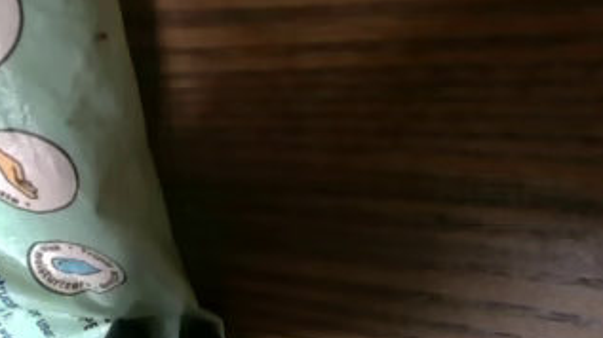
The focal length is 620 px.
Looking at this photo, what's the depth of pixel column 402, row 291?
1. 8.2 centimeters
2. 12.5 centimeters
1. 8.2 centimeters

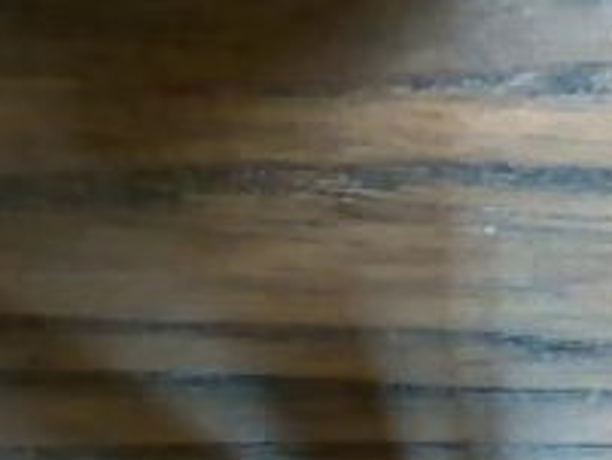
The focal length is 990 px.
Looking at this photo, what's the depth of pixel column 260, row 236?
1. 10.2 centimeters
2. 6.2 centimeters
2. 6.2 centimeters

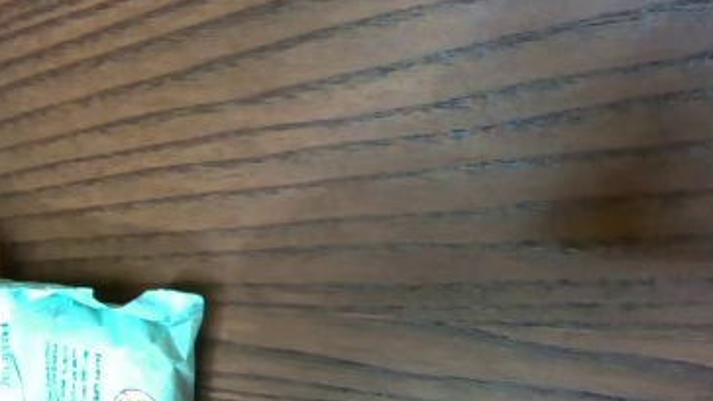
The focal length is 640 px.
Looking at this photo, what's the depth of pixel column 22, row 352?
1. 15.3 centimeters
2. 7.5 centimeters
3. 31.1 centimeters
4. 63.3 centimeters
1. 15.3 centimeters

